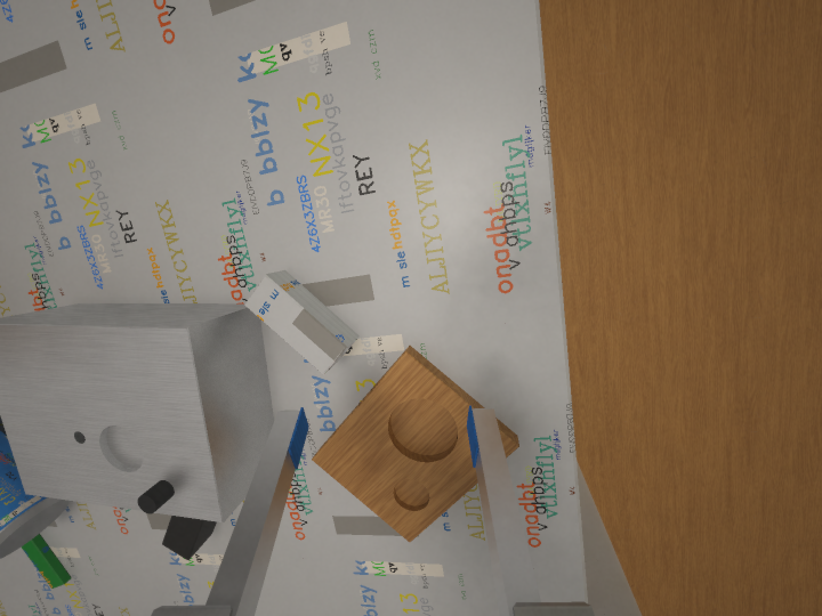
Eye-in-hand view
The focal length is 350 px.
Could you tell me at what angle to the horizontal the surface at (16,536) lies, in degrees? 89
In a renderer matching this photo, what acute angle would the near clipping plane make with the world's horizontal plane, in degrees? 17
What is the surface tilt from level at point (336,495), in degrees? 0
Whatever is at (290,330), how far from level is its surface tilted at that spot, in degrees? 0
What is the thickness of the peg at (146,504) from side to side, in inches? 0.4
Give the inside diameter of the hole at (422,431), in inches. 1.5
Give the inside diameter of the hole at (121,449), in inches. 1.1
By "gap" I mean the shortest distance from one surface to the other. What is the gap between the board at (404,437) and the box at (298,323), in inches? 1.0
